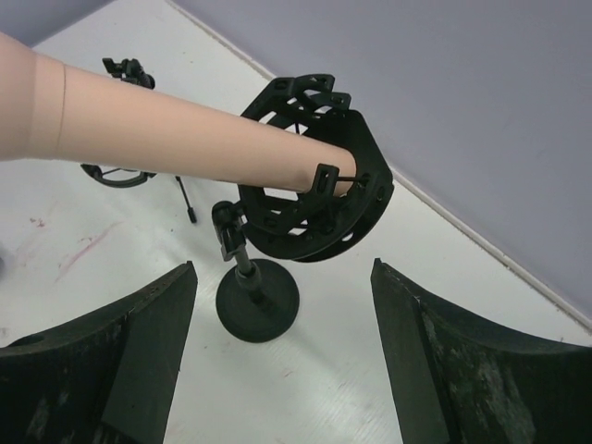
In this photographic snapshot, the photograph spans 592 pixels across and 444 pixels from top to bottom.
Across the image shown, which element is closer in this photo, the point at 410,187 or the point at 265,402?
the point at 265,402

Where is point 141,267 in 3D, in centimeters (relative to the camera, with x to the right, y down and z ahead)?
(-21.7, 6.0, 49.9)

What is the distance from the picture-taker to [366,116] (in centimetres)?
54.9

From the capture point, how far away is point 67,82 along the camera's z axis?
0.121 m

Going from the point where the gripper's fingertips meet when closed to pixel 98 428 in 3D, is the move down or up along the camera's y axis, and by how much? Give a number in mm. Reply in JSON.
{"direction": "down", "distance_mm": 25}

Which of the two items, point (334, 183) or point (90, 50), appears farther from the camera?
point (90, 50)

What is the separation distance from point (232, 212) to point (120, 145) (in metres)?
0.105

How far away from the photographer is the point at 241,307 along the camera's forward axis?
0.469 m

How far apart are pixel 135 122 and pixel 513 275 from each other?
538 millimetres

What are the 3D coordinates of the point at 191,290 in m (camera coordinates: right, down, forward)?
(-0.043, 0.027, 0.146)

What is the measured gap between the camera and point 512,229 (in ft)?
1.619

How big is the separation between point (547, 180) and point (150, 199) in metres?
0.518

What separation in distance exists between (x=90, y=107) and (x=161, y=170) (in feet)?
0.120

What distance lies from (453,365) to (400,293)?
0.122ft

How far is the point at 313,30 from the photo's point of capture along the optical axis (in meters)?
0.505

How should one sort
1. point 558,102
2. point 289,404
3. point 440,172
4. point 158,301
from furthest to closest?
point 440,172, point 289,404, point 558,102, point 158,301

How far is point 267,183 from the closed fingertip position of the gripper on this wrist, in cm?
5.6

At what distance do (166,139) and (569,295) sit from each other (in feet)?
1.861

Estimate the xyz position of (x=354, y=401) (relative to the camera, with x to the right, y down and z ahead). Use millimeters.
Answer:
(69, 218, 443)

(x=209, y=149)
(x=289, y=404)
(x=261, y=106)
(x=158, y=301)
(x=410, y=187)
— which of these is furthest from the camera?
(x=410, y=187)

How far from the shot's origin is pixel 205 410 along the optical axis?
43.4 centimetres

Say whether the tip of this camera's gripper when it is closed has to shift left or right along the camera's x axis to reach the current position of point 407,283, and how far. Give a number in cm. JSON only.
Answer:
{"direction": "right", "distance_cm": 4.1}

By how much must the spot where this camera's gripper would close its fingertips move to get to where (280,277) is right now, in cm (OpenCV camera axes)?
(-1.8, 5.2, 33.6)

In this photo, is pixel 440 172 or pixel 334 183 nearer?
pixel 334 183

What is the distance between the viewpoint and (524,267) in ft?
1.690

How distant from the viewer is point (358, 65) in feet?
1.612

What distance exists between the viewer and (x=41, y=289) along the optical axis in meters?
0.483
